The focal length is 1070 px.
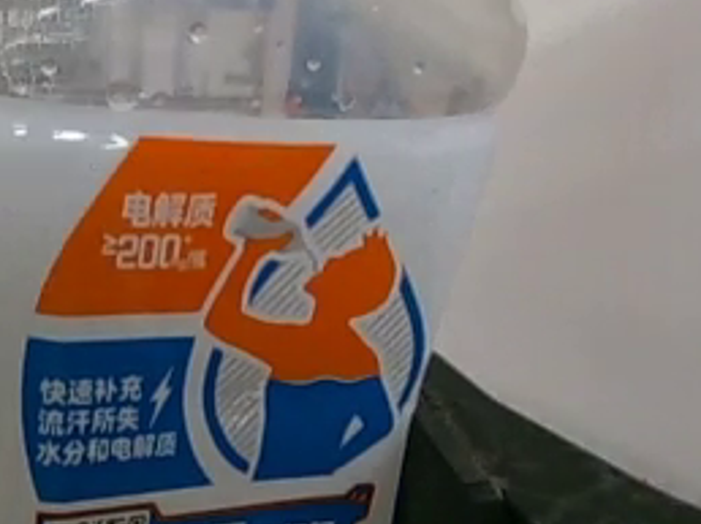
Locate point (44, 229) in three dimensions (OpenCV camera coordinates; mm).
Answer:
(-24, -3, 82)

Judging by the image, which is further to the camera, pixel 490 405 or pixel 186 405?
pixel 490 405

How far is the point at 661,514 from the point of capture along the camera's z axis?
3.37 inches

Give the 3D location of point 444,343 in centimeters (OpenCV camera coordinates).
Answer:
(3.1, 2.8, 38.1)

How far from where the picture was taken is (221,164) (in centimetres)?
8.7

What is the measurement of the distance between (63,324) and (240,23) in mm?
32

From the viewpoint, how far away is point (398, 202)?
0.095m

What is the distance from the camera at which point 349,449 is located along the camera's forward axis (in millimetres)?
102

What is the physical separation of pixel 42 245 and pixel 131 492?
0.023m

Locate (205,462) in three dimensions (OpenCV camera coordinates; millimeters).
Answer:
(-13, 18, 93)

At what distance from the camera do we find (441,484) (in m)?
0.101

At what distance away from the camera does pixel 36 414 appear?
8.5 centimetres

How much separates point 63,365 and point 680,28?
39.0 centimetres

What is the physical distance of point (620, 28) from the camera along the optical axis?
41.8 cm

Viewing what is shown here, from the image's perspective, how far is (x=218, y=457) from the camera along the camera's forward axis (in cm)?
9.4

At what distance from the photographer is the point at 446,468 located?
99 mm

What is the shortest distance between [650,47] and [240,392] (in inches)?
14.38

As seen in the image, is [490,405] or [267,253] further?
[490,405]

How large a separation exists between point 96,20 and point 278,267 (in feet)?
0.089

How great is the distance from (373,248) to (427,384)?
0.98 inches
